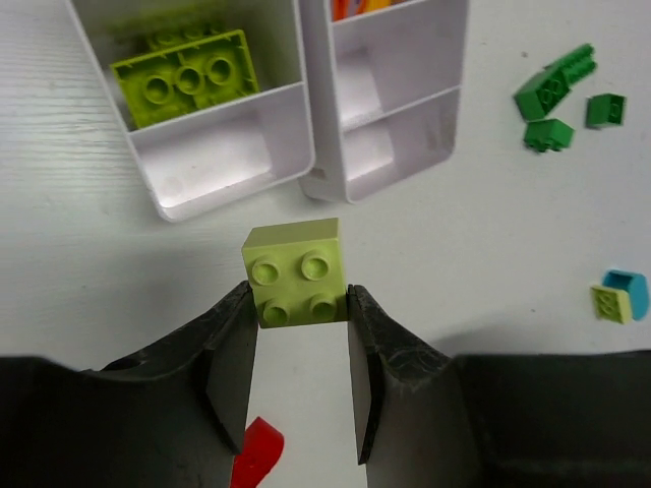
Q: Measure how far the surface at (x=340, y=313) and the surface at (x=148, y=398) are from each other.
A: 9.1 centimetres
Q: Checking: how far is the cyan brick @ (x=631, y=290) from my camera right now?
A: 47.9 centimetres
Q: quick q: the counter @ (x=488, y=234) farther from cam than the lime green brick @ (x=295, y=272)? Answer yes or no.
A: yes
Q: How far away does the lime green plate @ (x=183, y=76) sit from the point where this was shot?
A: 19.6 centimetres
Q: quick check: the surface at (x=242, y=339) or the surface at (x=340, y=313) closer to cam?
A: the surface at (x=242, y=339)
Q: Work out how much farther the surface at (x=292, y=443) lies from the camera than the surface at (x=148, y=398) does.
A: 29.7 centimetres
